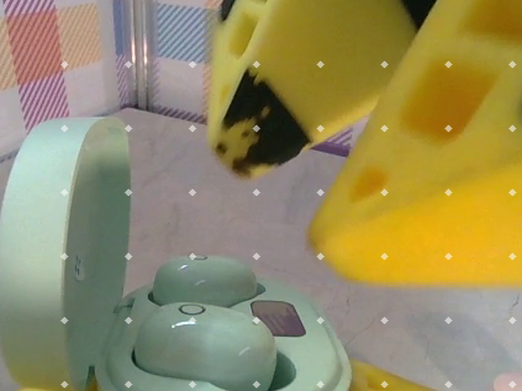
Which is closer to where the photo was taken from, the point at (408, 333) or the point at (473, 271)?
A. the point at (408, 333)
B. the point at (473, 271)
B
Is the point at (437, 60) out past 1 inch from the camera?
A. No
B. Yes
B
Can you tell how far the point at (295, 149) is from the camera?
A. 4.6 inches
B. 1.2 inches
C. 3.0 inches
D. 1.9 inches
A
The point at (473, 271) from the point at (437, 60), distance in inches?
1.1 inches
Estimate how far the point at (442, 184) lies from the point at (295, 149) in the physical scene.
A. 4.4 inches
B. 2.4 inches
B
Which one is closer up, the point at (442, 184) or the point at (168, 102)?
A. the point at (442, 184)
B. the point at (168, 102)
A
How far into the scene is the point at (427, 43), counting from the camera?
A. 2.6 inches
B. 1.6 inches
A
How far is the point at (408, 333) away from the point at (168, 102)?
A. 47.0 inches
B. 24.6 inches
B
